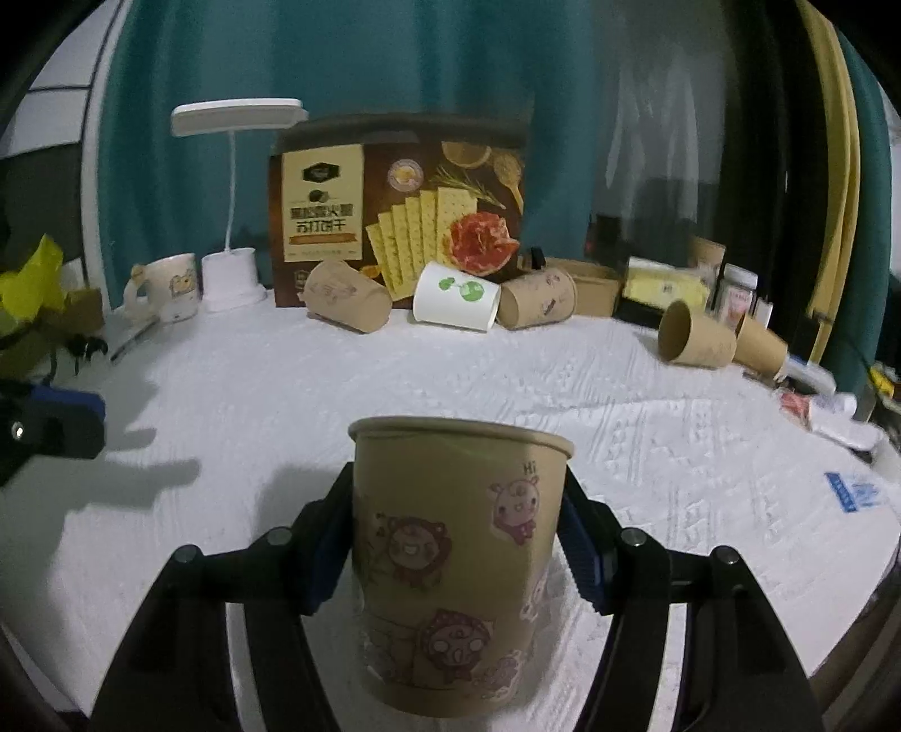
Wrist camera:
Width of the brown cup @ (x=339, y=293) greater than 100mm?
No
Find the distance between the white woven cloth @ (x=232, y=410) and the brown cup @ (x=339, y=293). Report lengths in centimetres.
16.9cm
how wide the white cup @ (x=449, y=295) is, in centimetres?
5.9cm
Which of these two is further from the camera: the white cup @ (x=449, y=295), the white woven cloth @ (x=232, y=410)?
The white cup
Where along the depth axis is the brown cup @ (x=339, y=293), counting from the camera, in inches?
13.4in
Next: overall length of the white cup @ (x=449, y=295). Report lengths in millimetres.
89mm
